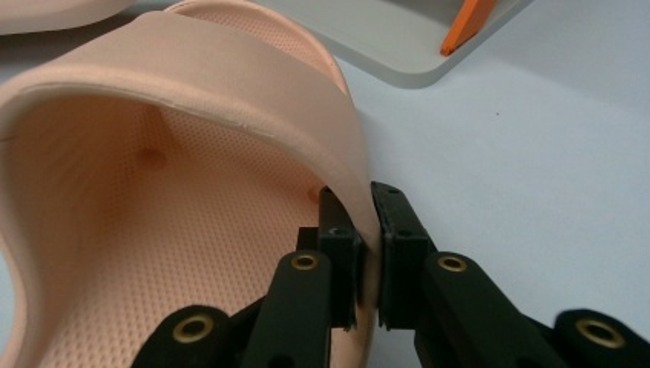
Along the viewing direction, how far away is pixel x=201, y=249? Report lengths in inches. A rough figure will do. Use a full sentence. From the viewpoint of this photo, pixel x=201, y=249 is 5 inches away.
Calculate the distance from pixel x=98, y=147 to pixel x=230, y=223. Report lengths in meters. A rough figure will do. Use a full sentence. As the crow flies, pixel x=98, y=147 to pixel x=230, y=223 is 0.06 meters.
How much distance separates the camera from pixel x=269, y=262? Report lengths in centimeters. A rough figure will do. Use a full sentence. Seen from the camera, pixel x=269, y=262 lies at a depth of 13 centimeters.
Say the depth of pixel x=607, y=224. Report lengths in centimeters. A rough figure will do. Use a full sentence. From the lens, pixel x=607, y=224 is about 15 centimeters away.
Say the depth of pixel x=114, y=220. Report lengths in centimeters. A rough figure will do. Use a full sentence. In this image, the depth of pixel x=114, y=220 is roughly 13 centimeters.
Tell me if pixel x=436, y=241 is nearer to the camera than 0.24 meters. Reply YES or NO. YES.
